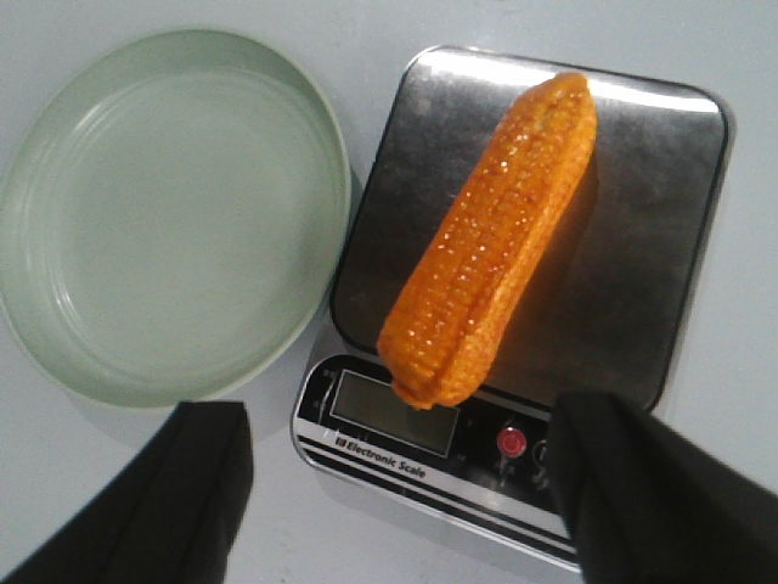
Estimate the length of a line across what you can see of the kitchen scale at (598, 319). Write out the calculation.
Real size ~ 13.6 cm
Edge pixels: (350, 235), (674, 343)
Size in pixels = sqrt((674 - 350)**2 + (343 - 235)**2) = 342 px
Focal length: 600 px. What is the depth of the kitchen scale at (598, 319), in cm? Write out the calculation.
Distance = focal length * real size / size in pixels = 600 * 13.6 / 342 = 23.9 cm
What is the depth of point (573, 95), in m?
0.218
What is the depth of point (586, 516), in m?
0.091
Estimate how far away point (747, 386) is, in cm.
25.0
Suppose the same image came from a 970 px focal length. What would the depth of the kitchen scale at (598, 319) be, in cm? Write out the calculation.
Distance = focal length * real size / size in pixels = 970 * 13.6 / 342 = 38.6 cm
